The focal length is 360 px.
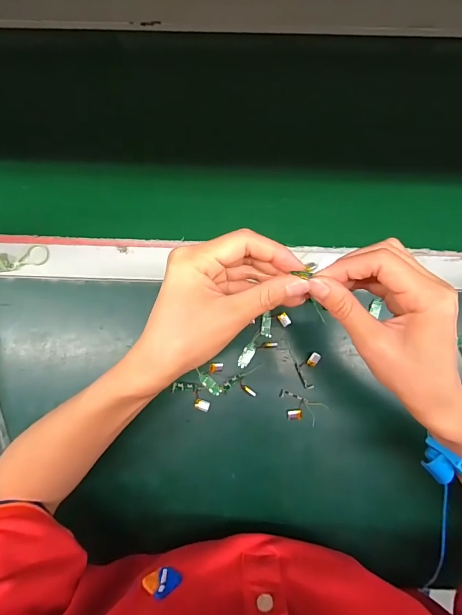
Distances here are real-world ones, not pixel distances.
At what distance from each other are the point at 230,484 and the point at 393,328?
26.1cm

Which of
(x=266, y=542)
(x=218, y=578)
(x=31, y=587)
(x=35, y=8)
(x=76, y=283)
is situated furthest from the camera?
(x=35, y=8)

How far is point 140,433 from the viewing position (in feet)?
1.294

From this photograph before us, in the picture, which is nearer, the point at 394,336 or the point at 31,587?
the point at 394,336

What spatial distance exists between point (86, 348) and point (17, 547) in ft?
0.605

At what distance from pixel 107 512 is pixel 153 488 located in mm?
47

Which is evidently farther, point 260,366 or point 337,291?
point 260,366

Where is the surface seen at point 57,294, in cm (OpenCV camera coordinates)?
(-20.0, -1.6, 42.2)

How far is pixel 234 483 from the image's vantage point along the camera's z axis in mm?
393

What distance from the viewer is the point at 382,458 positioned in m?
0.380

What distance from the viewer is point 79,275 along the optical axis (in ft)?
1.360

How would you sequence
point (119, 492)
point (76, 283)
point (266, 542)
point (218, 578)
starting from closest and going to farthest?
1. point (218, 578)
2. point (266, 542)
3. point (119, 492)
4. point (76, 283)

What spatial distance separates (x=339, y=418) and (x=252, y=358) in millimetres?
110

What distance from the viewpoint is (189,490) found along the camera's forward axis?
394 millimetres

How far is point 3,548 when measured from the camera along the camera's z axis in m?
0.268

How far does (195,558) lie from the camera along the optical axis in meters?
0.306

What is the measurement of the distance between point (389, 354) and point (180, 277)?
136 mm

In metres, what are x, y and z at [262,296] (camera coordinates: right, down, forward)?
(0.021, -0.008, 0.229)

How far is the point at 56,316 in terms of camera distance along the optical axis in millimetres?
423

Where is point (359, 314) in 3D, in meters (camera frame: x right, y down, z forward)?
(0.082, 0.004, 0.228)

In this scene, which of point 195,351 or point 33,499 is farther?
point 33,499

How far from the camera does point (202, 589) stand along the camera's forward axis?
0.916 ft

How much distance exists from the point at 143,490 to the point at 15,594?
0.149m
